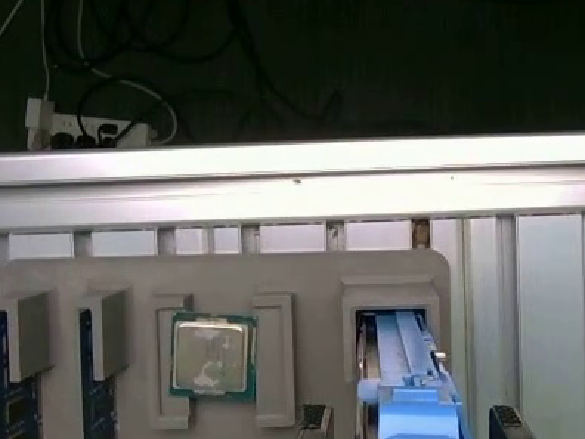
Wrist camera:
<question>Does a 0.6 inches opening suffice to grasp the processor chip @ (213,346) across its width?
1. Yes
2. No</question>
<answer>2</answer>
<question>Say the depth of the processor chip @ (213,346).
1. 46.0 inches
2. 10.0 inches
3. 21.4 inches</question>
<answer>2</answer>
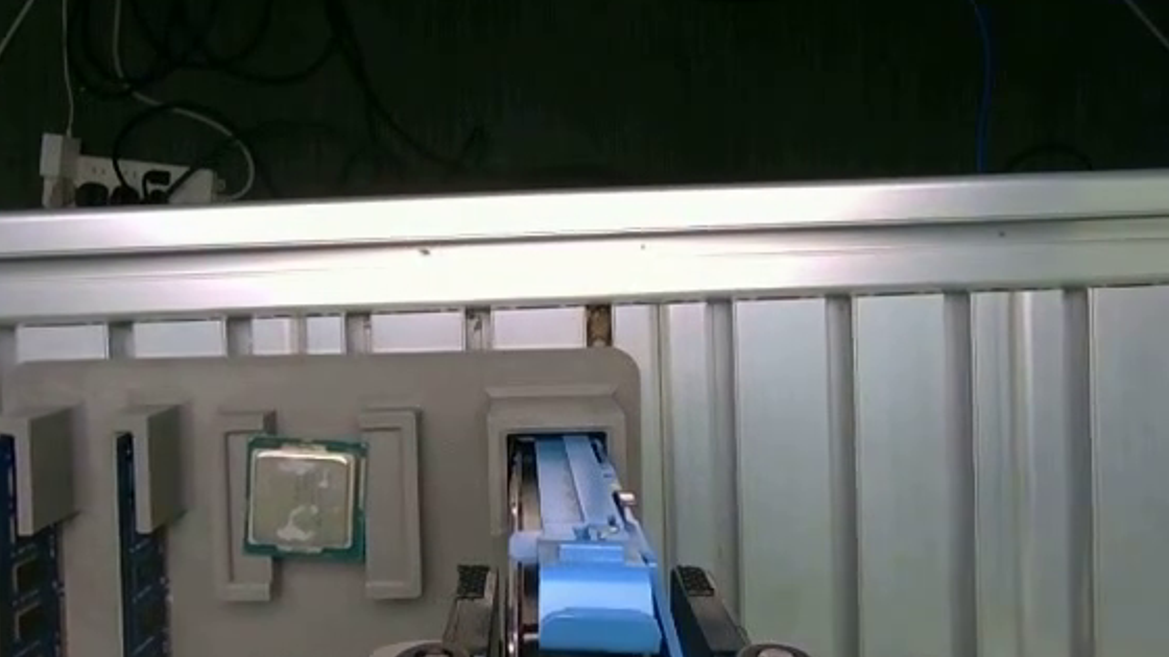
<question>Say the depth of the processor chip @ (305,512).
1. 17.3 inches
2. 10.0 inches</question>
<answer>2</answer>
